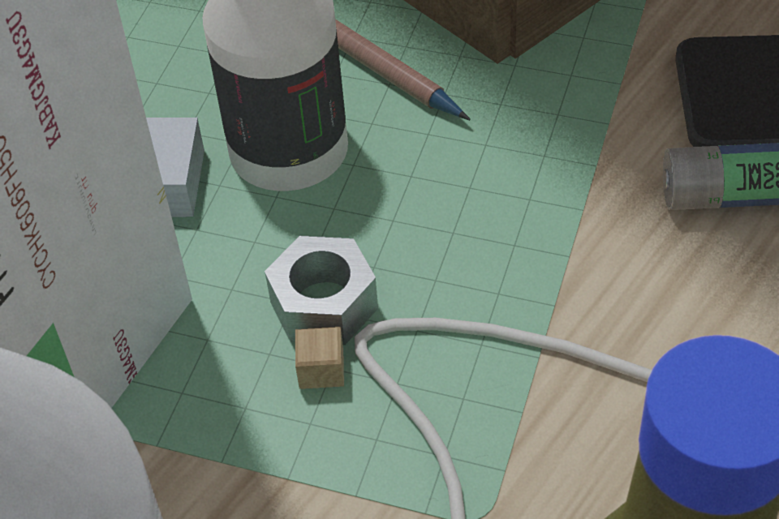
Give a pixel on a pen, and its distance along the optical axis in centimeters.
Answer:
(396, 71), 65.0 centimeters

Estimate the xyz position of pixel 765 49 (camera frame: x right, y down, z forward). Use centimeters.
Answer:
(17.2, -9.6, 65.1)

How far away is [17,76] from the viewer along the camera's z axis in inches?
16.83

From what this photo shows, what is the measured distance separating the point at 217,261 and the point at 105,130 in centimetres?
12.5

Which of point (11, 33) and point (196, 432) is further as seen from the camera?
point (196, 432)

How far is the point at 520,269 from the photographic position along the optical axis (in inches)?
23.06

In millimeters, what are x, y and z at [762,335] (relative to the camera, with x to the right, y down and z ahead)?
(147, 30, 559)

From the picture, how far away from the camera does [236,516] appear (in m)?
0.520

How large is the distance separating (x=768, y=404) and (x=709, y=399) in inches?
0.43

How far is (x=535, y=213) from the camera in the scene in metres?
0.605

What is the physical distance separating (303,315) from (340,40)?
0.170 m

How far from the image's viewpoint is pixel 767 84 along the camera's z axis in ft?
2.088

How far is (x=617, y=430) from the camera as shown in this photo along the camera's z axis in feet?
1.755

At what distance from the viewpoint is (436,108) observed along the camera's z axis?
2.109 ft

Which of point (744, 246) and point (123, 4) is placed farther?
point (123, 4)

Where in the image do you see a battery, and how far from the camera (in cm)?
(721, 176), 58.3 cm

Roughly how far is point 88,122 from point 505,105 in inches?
9.22

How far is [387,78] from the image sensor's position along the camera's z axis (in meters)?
0.655

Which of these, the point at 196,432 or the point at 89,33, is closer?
the point at 89,33
